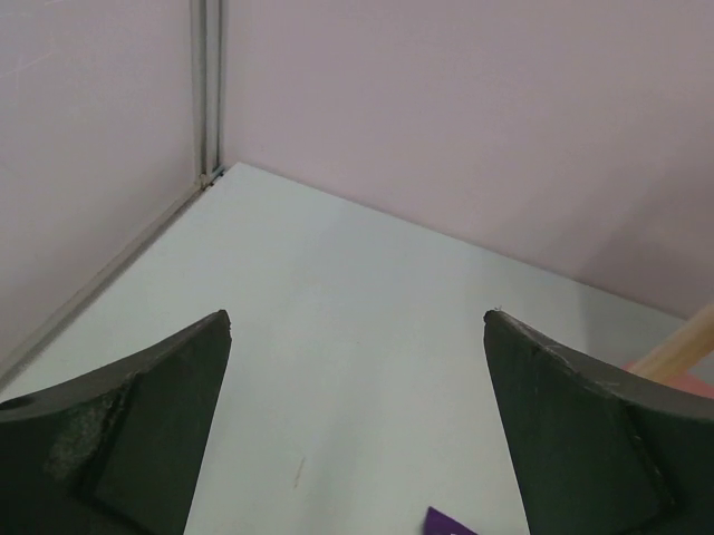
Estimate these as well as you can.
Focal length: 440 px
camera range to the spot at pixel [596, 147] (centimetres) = 50.5
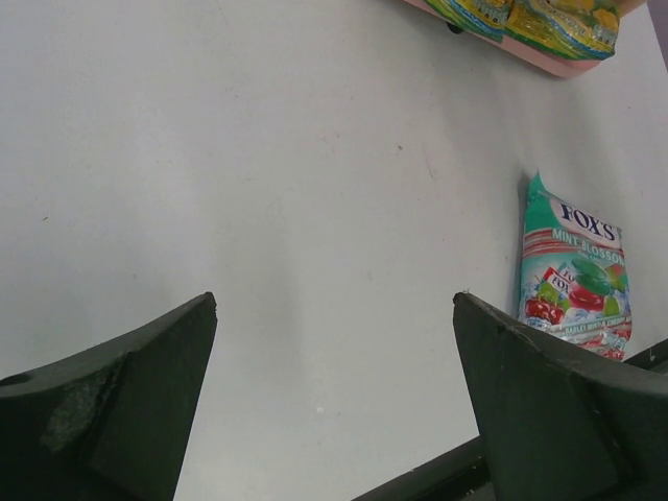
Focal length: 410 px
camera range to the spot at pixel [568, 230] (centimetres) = 37.9
